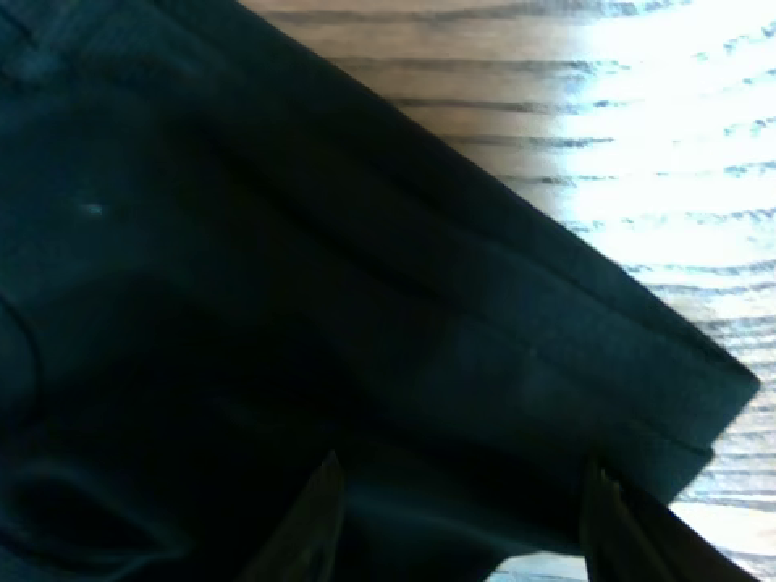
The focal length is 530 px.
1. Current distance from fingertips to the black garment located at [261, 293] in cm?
5.2
